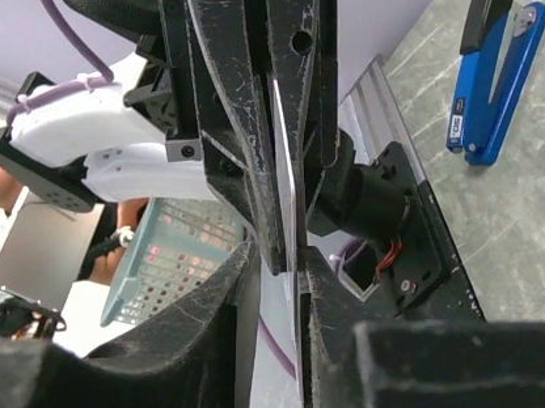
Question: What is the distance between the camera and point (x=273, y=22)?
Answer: It's about 18.1 cm away.

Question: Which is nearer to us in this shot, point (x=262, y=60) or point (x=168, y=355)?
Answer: Point (x=168, y=355) is nearer.

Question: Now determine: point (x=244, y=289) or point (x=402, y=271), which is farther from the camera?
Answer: Point (x=402, y=271) is farther.

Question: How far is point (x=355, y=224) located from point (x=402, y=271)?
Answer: roughly 5.9 cm

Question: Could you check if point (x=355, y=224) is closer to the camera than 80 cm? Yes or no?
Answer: Yes

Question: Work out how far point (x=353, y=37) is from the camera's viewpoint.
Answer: The camera is 68.6 cm from point (x=353, y=37).

